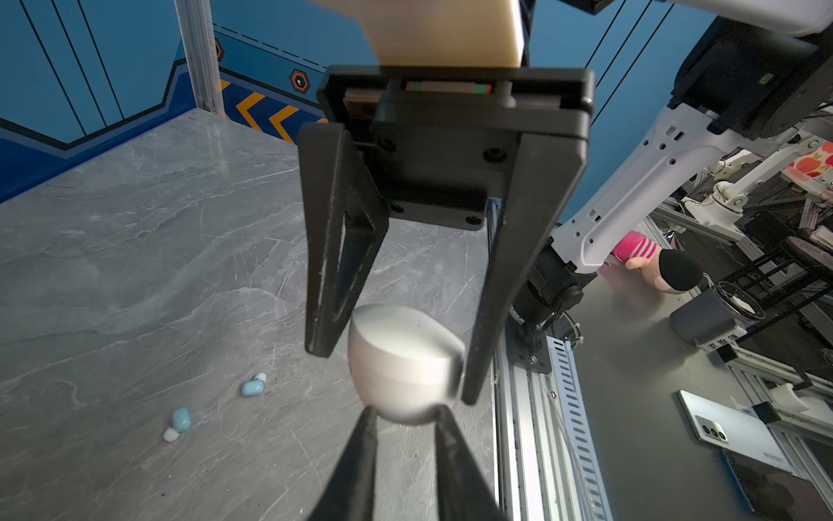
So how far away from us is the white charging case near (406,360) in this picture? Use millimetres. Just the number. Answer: 90
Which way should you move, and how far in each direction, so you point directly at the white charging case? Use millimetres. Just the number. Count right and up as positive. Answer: [1, 20]
